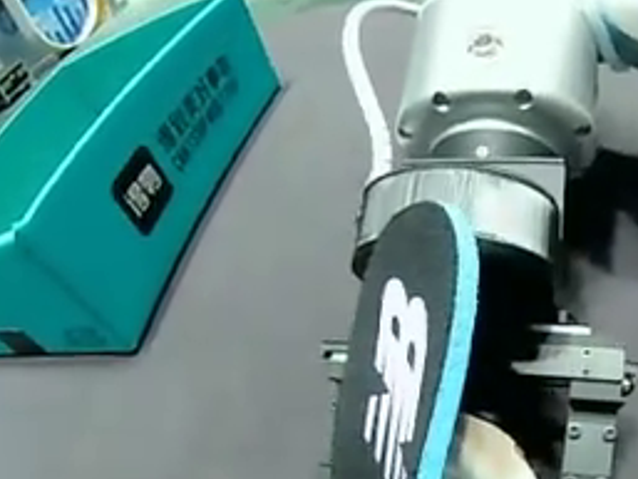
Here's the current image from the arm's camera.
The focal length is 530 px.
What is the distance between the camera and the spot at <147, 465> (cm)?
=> 31.8 cm
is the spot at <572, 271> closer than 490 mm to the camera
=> Yep
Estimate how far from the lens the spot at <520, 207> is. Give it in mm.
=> 159 mm
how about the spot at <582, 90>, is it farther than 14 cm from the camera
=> Yep
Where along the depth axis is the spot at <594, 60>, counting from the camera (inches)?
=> 8.8 in
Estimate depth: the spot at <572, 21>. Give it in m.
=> 0.217 m
